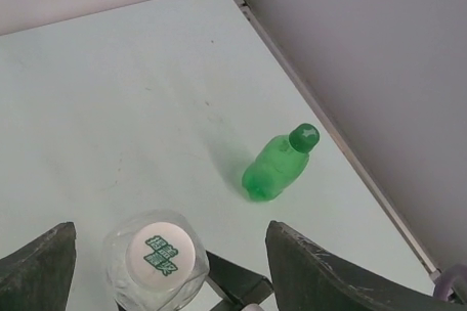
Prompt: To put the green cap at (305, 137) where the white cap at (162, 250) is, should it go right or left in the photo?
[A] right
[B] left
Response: B

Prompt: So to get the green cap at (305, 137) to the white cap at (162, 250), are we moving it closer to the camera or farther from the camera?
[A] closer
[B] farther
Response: A

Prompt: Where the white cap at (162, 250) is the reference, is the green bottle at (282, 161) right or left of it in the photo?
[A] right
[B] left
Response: A

